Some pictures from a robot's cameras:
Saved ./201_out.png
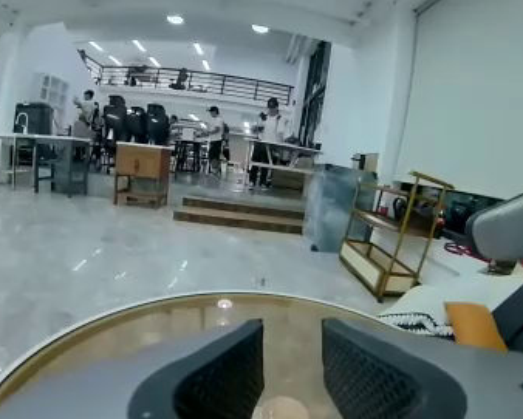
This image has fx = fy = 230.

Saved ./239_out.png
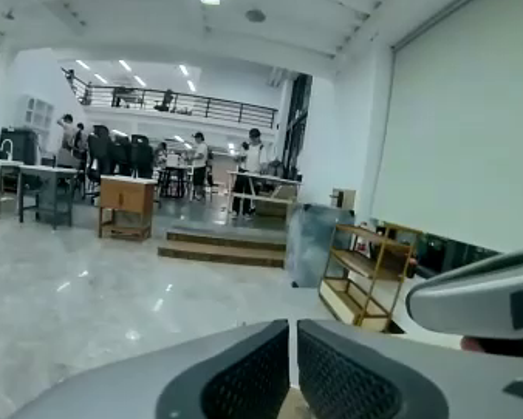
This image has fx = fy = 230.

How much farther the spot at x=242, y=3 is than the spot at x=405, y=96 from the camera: 0.35 metres.
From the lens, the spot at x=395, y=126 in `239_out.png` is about 1.87 metres away.
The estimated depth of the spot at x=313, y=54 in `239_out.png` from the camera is 2.85 metres.
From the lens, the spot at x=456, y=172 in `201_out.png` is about 1.25 metres away.
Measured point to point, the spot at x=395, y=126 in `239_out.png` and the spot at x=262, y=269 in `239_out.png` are 1.97 metres apart.
